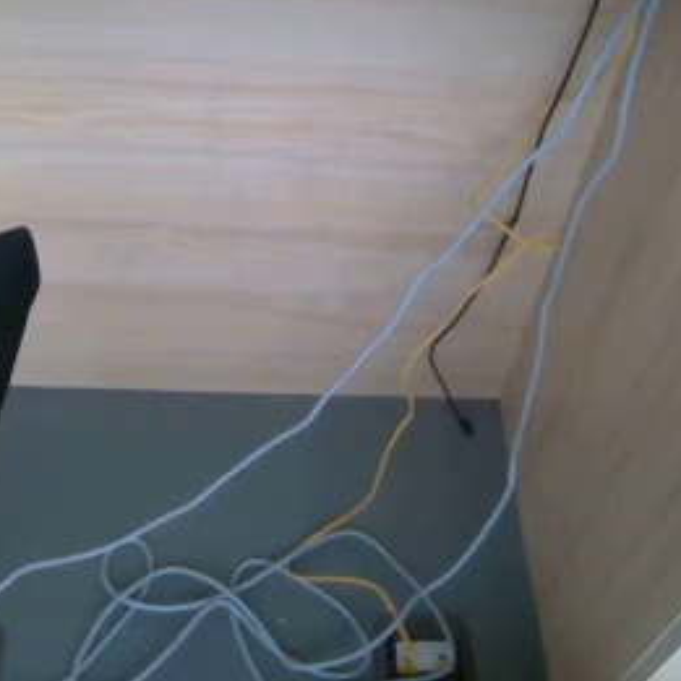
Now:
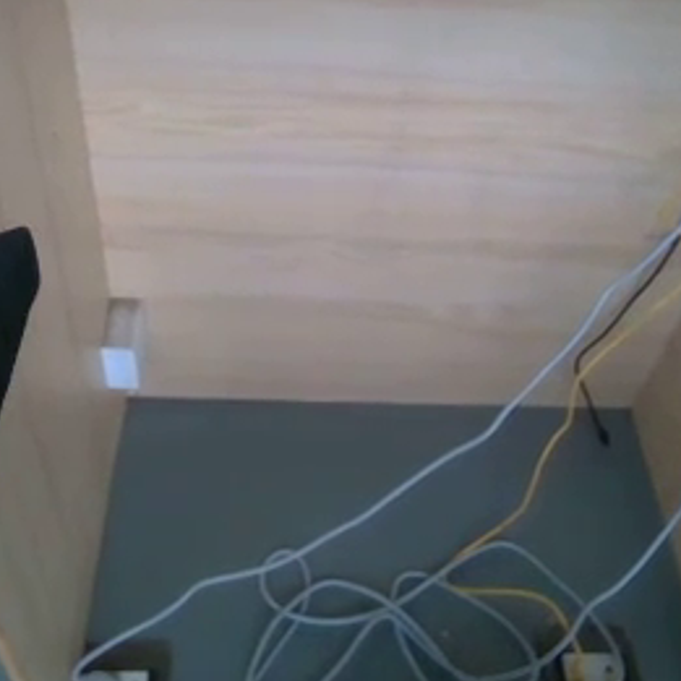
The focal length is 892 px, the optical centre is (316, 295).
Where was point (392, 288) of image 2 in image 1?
[236, 276]
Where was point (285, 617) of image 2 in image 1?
[121, 603]
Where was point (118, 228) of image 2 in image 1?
out of view
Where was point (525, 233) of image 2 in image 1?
[360, 221]
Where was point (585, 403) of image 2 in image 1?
[442, 393]
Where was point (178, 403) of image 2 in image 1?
[43, 390]
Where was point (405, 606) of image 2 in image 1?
[242, 593]
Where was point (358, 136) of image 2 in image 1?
[174, 122]
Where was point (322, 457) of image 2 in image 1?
[179, 445]
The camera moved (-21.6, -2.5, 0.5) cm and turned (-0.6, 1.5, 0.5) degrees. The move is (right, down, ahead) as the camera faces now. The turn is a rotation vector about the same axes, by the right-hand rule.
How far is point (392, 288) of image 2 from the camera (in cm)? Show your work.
Match in image 1: (236, 276)
Lens distortion: small
With the camera's turn undone = (236, 276) rotated by (0.6, -1.5, -0.5) degrees = (212, 267)
Shift in x = 212 - 392 = -180 px
Pixels from centre = 212 - 316 = -104 px
Depth = (focal length * move right - pixels from centre * move ahead) / shift = (892 * (-21.6) - (-104) * 0.5) / (-180) = (-19267.2 - (-52)) / (-180) = -19215.2 / (-180) = 106.8 cm
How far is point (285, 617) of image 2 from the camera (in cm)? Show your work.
Match in image 1: (121, 603)
Lens distortion: small
With the camera's turn undone = (121, 603) rotated by (0.6, -1.5, -0.5) degrees = (100, 596)
Shift in x = 100 - 285 = -185 px
Pixels from centre = 100 - 316 = -216 px
Depth = (focal length * move right - pixels from centre * move ahead) / shift = (892 * (-21.6) - (-216) * 0.5) / (-185) = (-19267.2 - (-108)) / (-185) = -19159.2 / (-185) = 103.6 cm
